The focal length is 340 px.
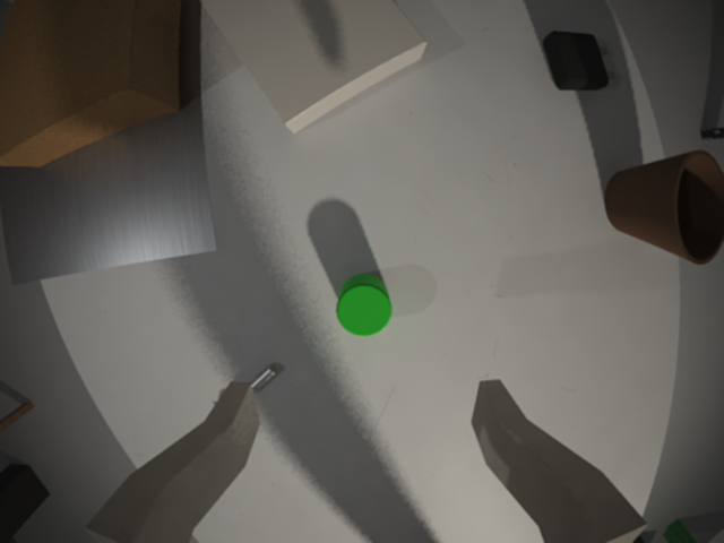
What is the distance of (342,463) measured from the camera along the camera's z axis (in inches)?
10.85

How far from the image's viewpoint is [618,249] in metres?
0.236

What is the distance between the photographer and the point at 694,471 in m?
1.094

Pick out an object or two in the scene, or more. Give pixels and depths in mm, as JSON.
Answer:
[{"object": "plug", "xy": [576, 61], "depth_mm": 184}, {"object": "cylinder", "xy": [363, 306], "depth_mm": 213}, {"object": "box", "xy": [317, 49], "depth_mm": 182}, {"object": "cup", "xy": [655, 205], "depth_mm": 161}]

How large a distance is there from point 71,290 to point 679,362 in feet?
5.677

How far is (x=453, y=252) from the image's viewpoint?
0.237 m

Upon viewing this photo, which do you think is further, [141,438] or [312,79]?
[141,438]

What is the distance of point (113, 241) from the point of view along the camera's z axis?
235 mm

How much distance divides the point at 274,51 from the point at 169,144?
0.108 meters

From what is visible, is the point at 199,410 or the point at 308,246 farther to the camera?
the point at 199,410

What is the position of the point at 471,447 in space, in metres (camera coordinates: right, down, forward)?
(0.099, 0.159, 0.273)

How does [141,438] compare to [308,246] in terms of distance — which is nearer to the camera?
[308,246]

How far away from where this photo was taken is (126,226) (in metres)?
0.233

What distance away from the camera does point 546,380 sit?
0.259 metres

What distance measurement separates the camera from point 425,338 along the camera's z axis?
250 millimetres

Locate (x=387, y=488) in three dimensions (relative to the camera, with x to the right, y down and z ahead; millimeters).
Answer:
(24, 206, 282)

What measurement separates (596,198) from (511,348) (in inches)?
5.56

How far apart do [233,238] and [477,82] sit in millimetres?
210
